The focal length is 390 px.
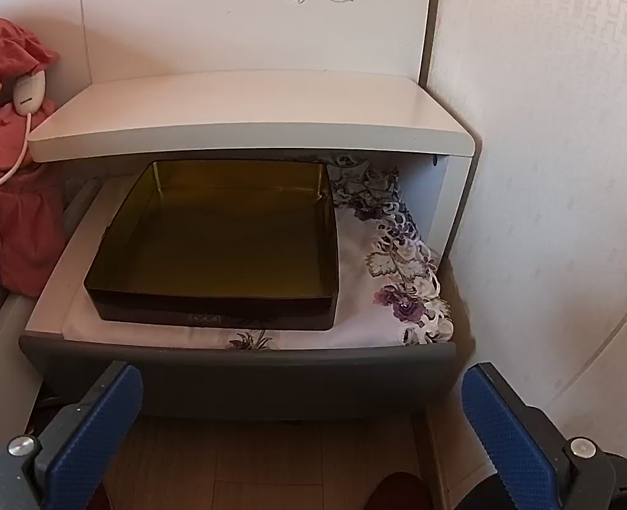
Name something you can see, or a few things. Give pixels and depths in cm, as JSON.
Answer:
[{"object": "drawer", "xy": [241, 376], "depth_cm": 43.8}]

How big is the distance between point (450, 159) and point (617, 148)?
0.255 meters

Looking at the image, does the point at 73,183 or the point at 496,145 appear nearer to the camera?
the point at 496,145

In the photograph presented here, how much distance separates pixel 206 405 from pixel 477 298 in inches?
15.36

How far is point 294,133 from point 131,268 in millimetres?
301

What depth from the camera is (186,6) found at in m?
0.534

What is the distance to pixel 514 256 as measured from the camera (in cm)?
39.0

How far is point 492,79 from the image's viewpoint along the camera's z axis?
415mm

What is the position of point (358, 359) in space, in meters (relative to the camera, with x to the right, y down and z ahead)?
(0.053, 0.122, 0.433)

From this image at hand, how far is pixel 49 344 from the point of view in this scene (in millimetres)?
404

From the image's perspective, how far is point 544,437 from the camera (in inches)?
2.77

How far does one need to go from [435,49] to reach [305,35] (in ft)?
0.765

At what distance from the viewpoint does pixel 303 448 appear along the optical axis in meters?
0.591

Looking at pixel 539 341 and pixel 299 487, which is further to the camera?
pixel 299 487

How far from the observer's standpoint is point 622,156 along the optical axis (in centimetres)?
22.0

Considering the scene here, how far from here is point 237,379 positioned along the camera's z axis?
1.447ft

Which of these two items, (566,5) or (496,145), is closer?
(566,5)

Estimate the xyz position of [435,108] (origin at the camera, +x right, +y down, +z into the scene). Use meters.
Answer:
(0.178, -0.209, 0.505)
